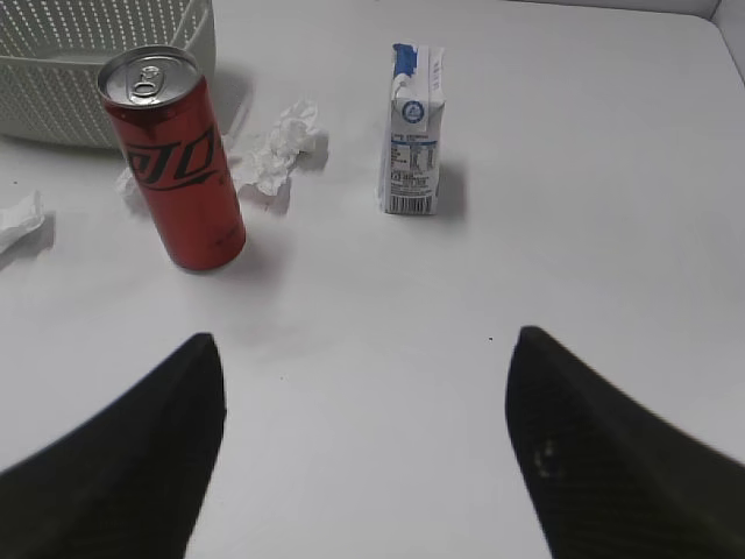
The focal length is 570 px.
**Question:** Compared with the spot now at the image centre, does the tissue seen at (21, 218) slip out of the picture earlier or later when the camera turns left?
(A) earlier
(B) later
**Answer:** B

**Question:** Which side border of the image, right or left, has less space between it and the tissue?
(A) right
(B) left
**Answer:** B

